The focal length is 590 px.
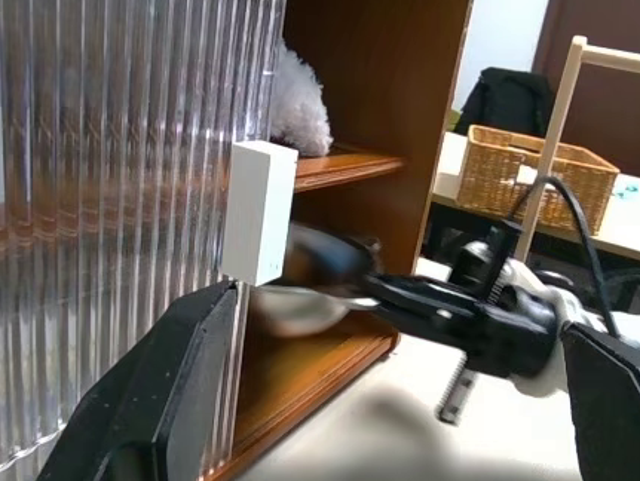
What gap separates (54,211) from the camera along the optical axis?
18.2cm

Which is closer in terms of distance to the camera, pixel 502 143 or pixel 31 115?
pixel 31 115

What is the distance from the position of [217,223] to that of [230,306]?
0.15m

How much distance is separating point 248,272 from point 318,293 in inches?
4.17

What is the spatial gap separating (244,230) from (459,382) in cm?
19.0

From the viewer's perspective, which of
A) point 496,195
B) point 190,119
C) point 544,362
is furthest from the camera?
point 496,195

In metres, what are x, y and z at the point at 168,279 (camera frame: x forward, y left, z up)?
(0.233, 0.059, -0.016)

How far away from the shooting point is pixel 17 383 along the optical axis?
187 millimetres

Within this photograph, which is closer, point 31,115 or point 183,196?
point 31,115

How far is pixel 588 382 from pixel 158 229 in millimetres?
167

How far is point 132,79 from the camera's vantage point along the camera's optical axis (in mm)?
192

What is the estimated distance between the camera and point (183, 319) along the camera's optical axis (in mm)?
91

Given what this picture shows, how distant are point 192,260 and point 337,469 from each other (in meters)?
0.19

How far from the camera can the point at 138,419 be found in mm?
73

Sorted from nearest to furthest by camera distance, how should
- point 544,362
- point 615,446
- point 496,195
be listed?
point 615,446 < point 544,362 < point 496,195

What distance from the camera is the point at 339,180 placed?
0.34 meters

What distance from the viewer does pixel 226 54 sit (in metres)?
0.22

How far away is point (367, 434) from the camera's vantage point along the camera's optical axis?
0.39 meters

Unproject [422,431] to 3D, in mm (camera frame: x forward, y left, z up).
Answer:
(405, -73, -136)

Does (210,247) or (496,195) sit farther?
(496,195)

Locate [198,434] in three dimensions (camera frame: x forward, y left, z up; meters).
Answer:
(0.085, 0.018, -0.028)

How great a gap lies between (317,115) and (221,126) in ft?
0.44

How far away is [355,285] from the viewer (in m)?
0.35
